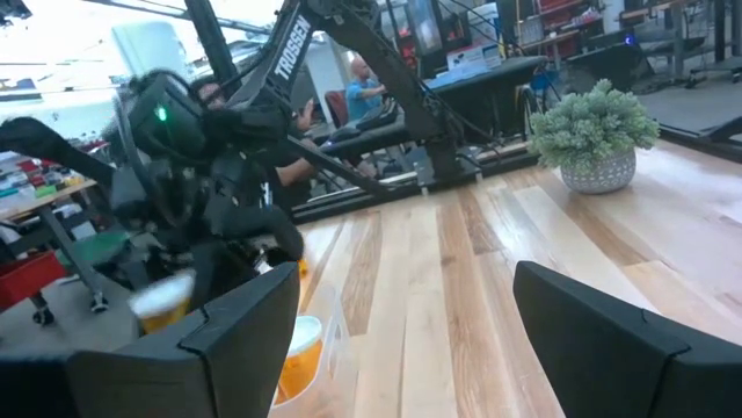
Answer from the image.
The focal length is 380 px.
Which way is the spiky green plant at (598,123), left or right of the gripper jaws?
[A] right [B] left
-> A
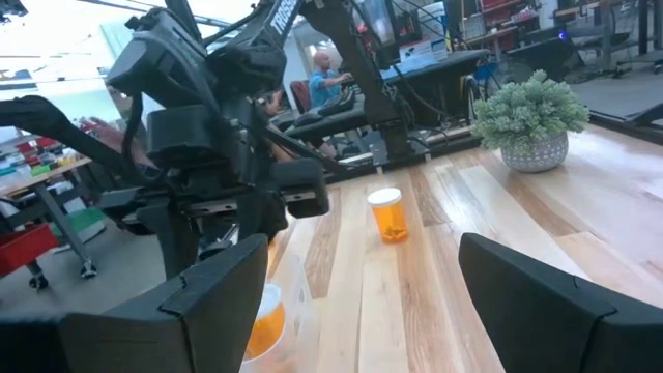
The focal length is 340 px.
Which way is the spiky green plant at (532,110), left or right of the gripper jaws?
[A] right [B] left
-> A
